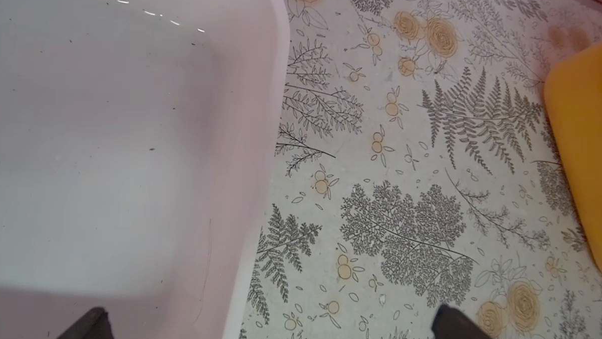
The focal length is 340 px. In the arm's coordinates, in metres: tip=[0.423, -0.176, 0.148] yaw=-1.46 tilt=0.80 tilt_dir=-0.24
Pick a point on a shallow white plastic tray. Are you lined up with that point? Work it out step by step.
Shallow white plastic tray: pixel (47, 38)
Going straight down, the gripper lands at: (210, 267)
Error right in the image: about -0.108 m
Error up in the image: about 0.131 m
Image right, in the arm's axes = (cos(yaw), sin(yaw)) = (cos(-1.46), sin(-1.46)) = (0.111, -0.994)
Image up, in the arm's axes = (-sin(yaw), cos(yaw)) = (0.994, 0.111)
Move = error right * image right + error up * image up = -0.108 * (0.111, -0.994) + 0.131 * (0.994, 0.111) = (0.118, 0.122) m
Goal = tip + move = (0.423, -0.176) + (0.118, 0.122) = (0.541, -0.054) m
Distance to move = sqrt(0.118^2 + 0.122^2) = 0.170 m
Lined up (within 0.02 m)? 0.170 >= 0.02, so no
